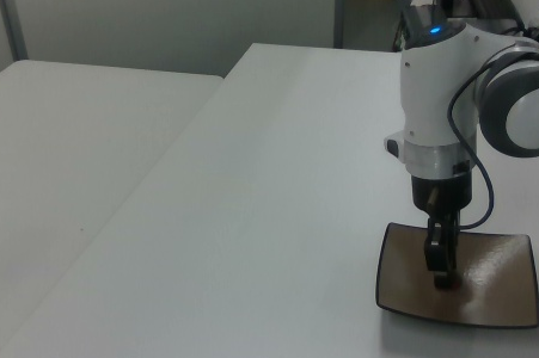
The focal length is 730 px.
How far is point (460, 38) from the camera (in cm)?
83.3
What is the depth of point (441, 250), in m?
0.942
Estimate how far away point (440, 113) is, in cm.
86.8
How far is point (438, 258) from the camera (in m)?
0.957
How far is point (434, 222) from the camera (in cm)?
95.7
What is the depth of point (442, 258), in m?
0.954
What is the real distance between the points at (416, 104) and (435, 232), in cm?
17.9
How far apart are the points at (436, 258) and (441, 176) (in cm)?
11.5
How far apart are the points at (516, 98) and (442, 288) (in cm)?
33.3
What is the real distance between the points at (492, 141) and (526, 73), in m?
0.079
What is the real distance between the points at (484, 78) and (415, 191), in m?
0.179
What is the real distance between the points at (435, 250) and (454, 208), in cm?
5.9
